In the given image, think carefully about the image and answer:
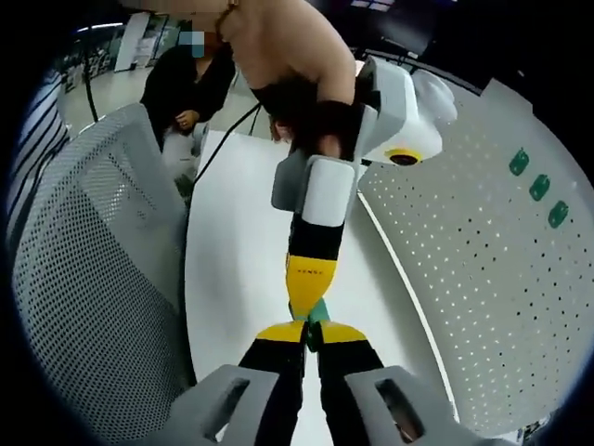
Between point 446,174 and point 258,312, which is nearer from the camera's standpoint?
point 258,312

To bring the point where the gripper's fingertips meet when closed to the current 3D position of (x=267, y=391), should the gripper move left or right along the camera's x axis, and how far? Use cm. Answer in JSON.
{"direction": "left", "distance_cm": 2.4}

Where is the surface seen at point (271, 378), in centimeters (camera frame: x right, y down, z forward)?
(-1.2, 5.0, 5.1)

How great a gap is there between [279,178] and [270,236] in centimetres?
18.6

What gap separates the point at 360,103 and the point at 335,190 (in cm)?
5.2

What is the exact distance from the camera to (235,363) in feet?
0.510

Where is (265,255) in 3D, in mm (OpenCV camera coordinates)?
(-58, 37, 264)

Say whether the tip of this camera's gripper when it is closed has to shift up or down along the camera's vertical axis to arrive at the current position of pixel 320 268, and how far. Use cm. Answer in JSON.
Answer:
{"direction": "up", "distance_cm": 3.4}

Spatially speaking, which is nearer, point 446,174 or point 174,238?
point 174,238

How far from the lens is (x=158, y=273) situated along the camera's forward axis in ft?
0.582

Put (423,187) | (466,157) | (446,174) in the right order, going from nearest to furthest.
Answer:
(466,157)
(446,174)
(423,187)

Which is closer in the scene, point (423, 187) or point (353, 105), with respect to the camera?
point (353, 105)

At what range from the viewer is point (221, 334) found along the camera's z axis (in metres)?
0.171

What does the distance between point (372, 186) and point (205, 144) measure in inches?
15.99

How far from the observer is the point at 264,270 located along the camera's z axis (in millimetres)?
247

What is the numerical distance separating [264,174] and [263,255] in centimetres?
19.5

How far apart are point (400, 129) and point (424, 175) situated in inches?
11.28

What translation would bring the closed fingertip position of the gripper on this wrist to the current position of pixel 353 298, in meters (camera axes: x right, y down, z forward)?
(0.056, 0.050, 0.148)

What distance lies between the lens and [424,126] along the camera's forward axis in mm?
97

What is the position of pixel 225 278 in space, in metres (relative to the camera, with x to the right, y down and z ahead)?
(-0.100, 0.060, 0.216)

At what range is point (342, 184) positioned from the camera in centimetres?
8.8

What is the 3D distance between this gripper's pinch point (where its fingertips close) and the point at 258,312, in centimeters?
11.2

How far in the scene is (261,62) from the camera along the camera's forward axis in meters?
0.097

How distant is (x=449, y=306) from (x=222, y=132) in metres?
0.632

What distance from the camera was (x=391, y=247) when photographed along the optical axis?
1.299 ft

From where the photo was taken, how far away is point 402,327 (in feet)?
0.896

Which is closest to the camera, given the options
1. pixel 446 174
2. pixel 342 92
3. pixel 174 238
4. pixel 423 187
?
pixel 342 92
